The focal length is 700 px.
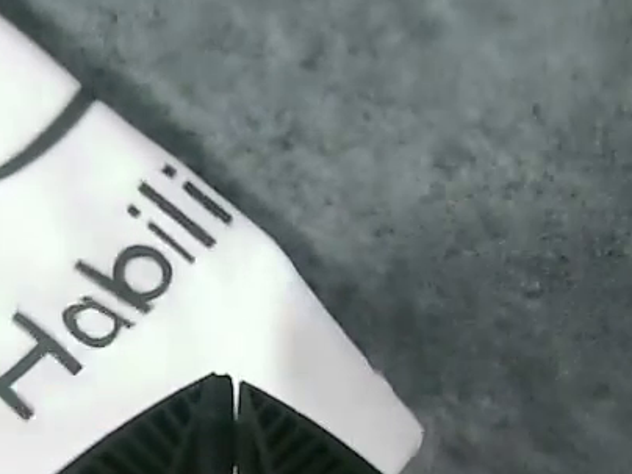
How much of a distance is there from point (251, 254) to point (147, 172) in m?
0.027

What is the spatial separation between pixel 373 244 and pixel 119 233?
54 millimetres

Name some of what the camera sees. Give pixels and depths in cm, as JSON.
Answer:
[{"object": "white shirt", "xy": [2, 251], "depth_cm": 14.2}]

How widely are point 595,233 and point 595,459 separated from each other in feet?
0.195

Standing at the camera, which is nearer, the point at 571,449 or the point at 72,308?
the point at 72,308

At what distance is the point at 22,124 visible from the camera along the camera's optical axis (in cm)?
13.9

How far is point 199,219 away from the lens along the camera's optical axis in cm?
14.8

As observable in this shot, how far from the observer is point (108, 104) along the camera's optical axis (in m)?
0.140

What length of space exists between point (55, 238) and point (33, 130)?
22 mm

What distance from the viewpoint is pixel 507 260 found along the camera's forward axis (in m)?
0.161

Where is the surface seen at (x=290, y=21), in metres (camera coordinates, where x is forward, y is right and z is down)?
(0.141, -0.005, -0.042)

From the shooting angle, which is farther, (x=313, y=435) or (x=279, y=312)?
(x=279, y=312)

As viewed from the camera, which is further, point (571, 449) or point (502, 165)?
point (571, 449)

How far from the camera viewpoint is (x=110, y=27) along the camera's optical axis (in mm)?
137

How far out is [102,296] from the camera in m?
0.145

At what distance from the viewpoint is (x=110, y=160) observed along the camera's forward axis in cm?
14.3

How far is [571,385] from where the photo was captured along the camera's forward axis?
0.563ft

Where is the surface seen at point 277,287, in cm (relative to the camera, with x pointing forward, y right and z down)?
(14.9, -0.8, 1.1)
